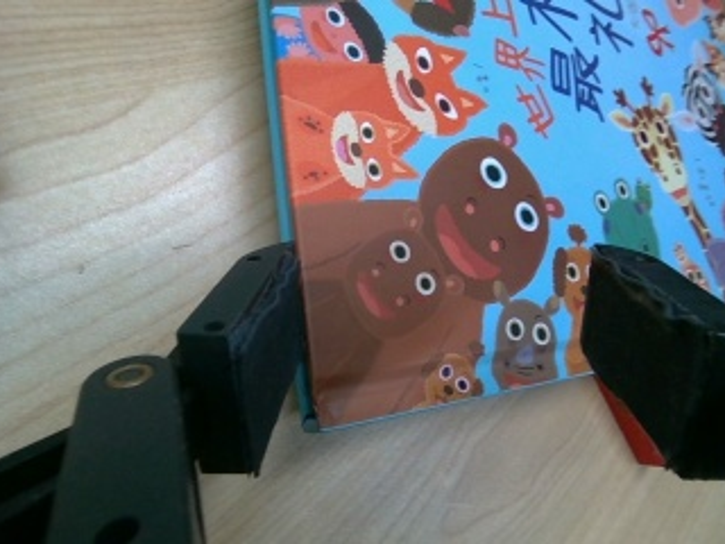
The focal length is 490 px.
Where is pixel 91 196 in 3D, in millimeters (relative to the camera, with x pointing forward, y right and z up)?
(108, -58, 16)

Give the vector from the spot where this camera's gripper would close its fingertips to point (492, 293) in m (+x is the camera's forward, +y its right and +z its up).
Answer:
(0.017, 0.018, 0.002)

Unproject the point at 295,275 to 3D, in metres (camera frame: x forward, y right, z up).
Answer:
(0.088, -0.012, -0.001)

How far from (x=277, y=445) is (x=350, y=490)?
0.022 meters

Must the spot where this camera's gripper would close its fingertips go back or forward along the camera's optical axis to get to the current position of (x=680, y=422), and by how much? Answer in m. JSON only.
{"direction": "back", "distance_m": 0.045}

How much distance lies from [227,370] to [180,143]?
74mm

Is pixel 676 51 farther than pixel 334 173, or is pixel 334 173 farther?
pixel 676 51

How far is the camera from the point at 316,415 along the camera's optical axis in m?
0.091

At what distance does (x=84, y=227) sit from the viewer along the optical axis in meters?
0.106

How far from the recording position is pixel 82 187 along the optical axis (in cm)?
10.8

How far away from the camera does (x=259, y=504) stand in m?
0.109

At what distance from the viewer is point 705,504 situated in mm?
180

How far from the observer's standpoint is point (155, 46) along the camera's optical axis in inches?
4.82

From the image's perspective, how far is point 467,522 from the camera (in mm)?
132

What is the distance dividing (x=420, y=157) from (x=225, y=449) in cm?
8.0

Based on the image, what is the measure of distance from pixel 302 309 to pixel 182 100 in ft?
0.217

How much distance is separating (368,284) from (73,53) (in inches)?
3.33

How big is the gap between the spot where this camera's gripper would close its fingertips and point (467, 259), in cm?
1.9

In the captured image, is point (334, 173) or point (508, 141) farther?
point (508, 141)

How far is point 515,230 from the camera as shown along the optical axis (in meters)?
0.138

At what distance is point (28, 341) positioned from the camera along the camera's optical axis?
0.319 ft

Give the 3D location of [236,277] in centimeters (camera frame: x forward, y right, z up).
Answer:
(8.1, -2.0, -0.1)

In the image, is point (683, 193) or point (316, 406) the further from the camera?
point (683, 193)

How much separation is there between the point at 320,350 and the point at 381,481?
0.166 feet

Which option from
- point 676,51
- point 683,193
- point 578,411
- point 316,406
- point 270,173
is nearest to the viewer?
point 316,406

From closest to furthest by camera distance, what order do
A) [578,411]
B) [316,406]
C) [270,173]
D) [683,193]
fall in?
[316,406] < [270,173] < [578,411] < [683,193]

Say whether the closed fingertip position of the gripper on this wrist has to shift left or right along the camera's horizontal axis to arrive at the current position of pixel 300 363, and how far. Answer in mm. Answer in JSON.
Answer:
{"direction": "left", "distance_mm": 28}
